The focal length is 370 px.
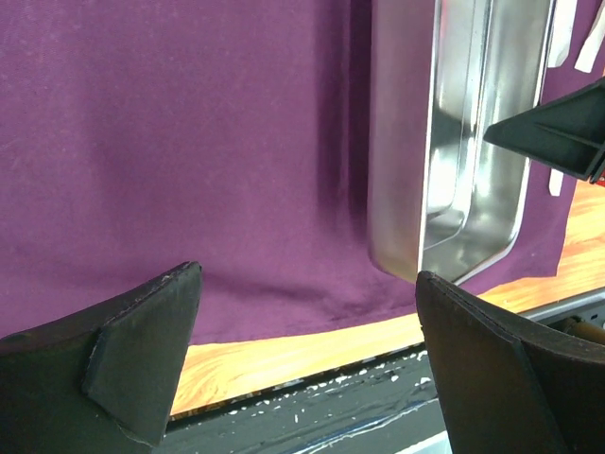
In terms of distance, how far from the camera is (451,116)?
11.67 inches

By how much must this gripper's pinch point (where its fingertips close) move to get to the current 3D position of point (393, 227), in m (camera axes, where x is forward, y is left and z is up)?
(0.074, -0.052, 0.020)

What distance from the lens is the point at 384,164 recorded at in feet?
0.72

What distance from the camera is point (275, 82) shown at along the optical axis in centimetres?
22.7

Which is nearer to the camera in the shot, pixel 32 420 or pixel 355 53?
pixel 32 420

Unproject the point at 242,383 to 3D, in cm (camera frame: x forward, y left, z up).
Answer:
(28.2, 5.1, -11.7)

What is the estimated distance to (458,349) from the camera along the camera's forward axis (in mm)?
105

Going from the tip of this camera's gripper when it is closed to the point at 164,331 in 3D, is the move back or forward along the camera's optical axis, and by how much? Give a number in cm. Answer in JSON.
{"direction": "back", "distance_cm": 3.6}

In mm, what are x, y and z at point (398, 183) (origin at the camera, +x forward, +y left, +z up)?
(215, -53, 28)

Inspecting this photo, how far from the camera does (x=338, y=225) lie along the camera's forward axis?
276 mm

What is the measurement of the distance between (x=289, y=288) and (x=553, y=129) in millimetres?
223

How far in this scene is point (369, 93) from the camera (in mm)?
257

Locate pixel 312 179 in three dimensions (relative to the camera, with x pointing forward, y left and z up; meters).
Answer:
(0.256, -0.003, 0.035)

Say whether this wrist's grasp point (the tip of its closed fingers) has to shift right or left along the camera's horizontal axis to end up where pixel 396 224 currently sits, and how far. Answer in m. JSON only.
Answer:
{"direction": "right", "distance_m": 0.054}

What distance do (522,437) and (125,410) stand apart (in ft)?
0.30

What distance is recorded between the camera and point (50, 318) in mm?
204

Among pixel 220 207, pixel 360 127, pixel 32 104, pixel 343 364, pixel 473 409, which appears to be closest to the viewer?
pixel 473 409

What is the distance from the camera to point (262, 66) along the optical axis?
8.72 inches

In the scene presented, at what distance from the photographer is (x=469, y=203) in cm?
32.8

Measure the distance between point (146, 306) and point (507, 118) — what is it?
310mm

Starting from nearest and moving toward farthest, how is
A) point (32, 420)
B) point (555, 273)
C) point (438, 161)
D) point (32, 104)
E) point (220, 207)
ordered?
point (32, 420) → point (32, 104) → point (220, 207) → point (438, 161) → point (555, 273)

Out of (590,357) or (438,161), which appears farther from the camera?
(438,161)

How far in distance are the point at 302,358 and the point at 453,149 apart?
0.21 meters

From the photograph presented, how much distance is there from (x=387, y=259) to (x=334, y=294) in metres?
0.07

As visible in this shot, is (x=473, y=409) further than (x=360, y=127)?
No

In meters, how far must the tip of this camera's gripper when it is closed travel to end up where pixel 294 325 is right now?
0.13

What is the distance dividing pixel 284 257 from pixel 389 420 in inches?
8.89
